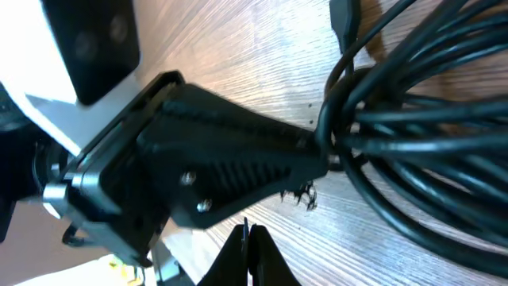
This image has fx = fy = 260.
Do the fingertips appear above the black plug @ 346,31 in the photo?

No.

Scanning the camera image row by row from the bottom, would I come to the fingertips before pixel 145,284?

No.

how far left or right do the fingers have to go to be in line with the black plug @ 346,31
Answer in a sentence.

I'd say 0.059 metres to the right.

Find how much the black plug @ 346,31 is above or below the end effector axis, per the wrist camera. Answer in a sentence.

Moving 0.068 metres up aligns it.

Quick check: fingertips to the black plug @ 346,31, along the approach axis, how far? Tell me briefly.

Around 0.104 metres forward.

